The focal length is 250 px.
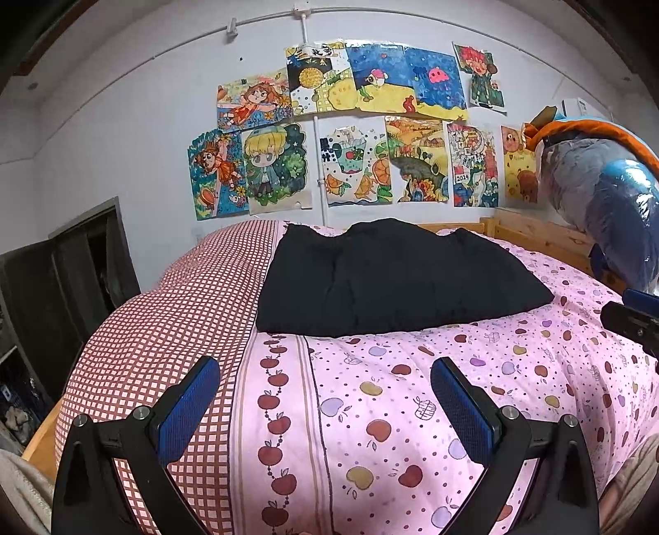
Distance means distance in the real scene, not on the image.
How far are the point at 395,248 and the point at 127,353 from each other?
0.441 meters

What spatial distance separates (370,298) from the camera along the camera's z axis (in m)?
0.349

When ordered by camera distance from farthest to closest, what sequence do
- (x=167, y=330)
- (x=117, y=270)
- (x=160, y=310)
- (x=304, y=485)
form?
(x=117, y=270)
(x=160, y=310)
(x=167, y=330)
(x=304, y=485)

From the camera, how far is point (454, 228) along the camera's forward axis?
2.772 feet

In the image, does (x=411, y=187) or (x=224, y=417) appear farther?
(x=411, y=187)

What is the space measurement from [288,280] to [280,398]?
20.3 centimetres

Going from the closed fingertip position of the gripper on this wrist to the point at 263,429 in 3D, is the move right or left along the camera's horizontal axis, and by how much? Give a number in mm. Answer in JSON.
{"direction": "left", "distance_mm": 50}

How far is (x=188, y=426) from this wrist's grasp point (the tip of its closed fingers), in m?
0.078

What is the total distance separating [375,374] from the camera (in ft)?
0.776

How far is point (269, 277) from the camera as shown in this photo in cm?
39.2

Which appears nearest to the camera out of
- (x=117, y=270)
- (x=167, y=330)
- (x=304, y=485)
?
(x=304, y=485)

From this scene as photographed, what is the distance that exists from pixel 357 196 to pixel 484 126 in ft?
2.358

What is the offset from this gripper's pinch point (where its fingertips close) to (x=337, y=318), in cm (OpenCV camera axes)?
(1.5, 0.9, 21.0)

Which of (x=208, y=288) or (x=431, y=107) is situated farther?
(x=431, y=107)

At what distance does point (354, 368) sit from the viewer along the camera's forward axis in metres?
0.246

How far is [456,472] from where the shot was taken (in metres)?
0.132

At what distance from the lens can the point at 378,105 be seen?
80.4 cm

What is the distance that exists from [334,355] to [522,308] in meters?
0.341

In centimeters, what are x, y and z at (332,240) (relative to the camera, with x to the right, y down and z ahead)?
(1.3, -9.1, 50.7)

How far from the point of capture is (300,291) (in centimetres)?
36.1

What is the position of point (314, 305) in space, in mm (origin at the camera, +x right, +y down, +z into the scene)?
(-16, 26, 348)

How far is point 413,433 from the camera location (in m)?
0.168

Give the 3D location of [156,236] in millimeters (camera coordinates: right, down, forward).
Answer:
(-807, -234, 999)

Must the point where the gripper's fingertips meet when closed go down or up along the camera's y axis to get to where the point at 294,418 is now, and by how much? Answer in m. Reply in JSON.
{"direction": "down", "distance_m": 0.074}

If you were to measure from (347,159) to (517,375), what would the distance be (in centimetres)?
92.2

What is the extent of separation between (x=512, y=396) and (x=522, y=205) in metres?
1.221

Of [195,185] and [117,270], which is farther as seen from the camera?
[117,270]
